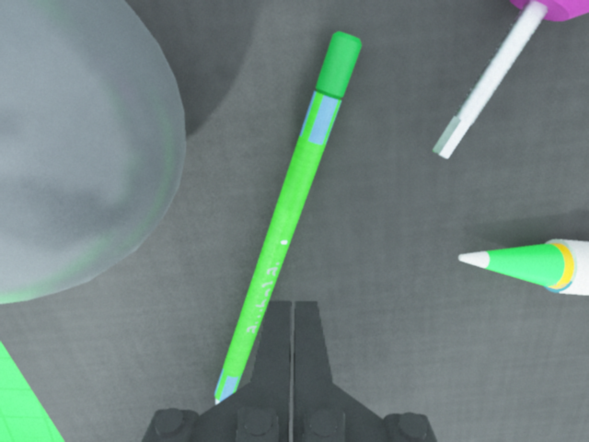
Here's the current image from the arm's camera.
Looking through the camera, the ball at [81, 141] is about 5.1 cm away.
In camera coordinates, the pen at [291, 202] has a depth of 10.7 cm.
The camera depth at point [489, 256] is 11.4 cm.
The actual distance between the ball at [81, 141] and the pen at [291, 202] is close to 6.3 cm.
The distance between the lens and point [560, 280] is 11.2 cm.
Taking depth into account, point [468, 168] and point [291, 120] are 5.6 cm apart.
Point [487, 120] lies at roughly 10.5 cm from the camera.
